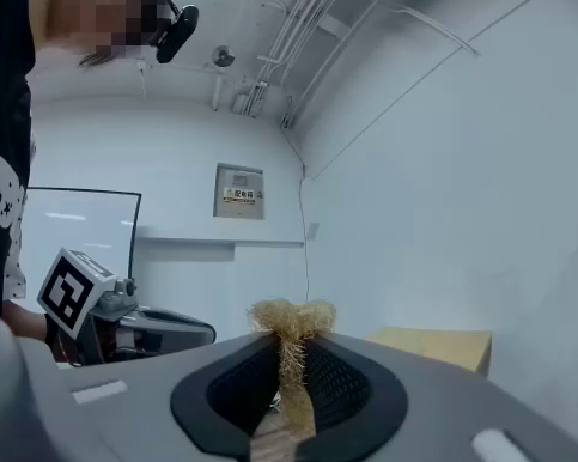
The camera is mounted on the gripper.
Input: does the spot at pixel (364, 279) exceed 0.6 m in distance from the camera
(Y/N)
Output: Y
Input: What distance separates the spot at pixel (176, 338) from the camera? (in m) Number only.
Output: 0.15
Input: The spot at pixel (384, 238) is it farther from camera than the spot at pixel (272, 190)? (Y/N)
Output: N
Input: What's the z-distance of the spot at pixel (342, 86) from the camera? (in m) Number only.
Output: 1.45
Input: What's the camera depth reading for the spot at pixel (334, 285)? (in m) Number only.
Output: 1.46
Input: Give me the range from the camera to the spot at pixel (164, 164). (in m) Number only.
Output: 1.43
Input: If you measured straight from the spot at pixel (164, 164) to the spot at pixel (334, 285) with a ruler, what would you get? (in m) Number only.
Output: 1.87
